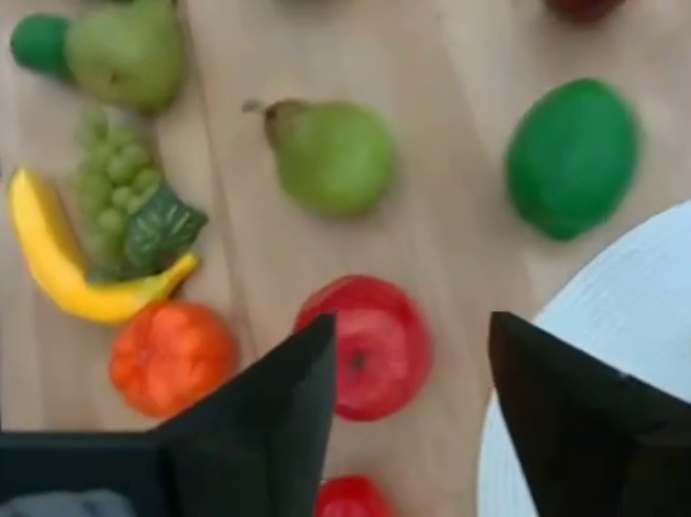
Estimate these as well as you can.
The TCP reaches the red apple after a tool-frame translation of 1.1 cm to the left, 7.7 cm down and 11.6 cm forward.
